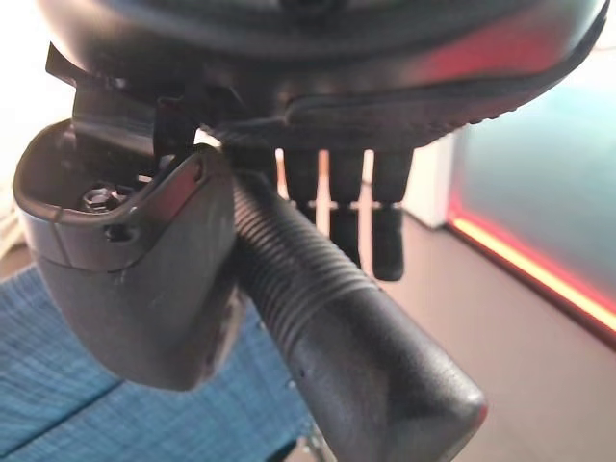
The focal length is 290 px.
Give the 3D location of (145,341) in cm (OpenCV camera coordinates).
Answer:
(-3.9, 2.4, 7.1)

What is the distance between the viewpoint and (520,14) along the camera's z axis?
0.142 feet

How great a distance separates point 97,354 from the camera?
0.073 meters

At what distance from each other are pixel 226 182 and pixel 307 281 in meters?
0.032

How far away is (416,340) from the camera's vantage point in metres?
0.062

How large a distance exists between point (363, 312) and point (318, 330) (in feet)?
0.036

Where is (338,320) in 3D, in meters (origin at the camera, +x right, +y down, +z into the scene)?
(0.007, 0.018, 0.065)

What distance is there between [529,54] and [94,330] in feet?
0.345

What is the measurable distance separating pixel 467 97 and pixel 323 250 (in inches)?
1.80

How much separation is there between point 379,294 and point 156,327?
5.4 centimetres

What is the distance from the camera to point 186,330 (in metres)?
0.075

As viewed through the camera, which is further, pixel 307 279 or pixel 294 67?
pixel 307 279

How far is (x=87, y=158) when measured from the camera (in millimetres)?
60

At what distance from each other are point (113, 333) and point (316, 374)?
4.9cm

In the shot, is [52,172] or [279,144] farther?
[279,144]

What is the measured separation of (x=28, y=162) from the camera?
0.059m

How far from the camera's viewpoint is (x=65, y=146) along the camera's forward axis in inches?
2.42

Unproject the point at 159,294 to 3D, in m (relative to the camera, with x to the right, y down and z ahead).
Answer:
(-0.033, 0.012, 0.065)

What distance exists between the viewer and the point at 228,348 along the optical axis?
0.293 ft

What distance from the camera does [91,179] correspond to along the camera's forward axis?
62 mm
